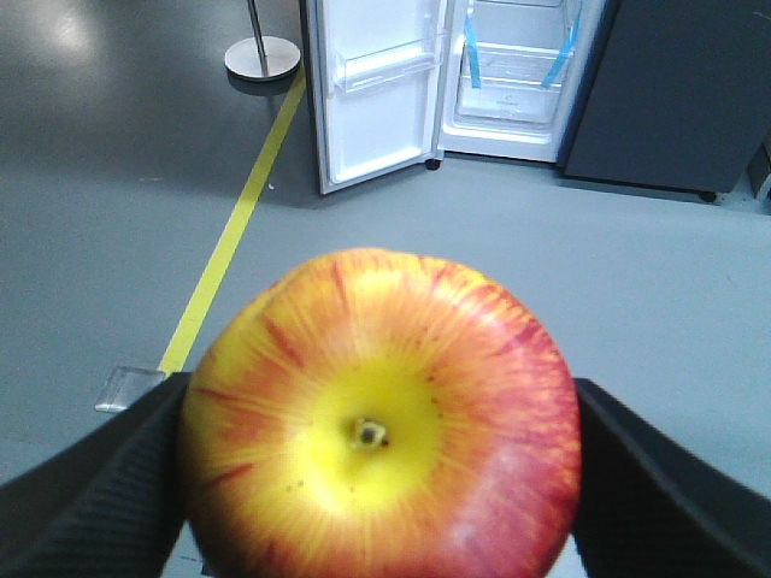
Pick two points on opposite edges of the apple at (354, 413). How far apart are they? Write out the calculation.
True span ≈ 6.8 cm
Endpoints: (182, 413), (577, 413)
Apparent span = 577 - 182 = 395 px
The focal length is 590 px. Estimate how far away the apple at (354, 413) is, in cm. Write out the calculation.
Distance = focal length * true span / apparent span = 590 * 6.8 / 395 = 10.2 cm
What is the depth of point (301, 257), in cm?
161.0
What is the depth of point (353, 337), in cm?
10.2
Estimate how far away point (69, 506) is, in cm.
7.4
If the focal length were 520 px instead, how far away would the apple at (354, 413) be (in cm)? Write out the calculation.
Distance = focal length * true span / apparent span = 520 * 6.8 / 395 = 9.0 cm
